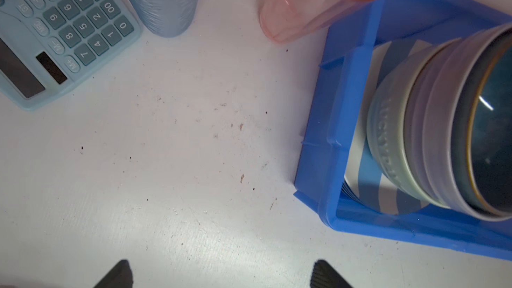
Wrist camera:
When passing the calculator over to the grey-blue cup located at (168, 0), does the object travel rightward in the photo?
yes
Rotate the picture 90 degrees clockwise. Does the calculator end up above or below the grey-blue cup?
above
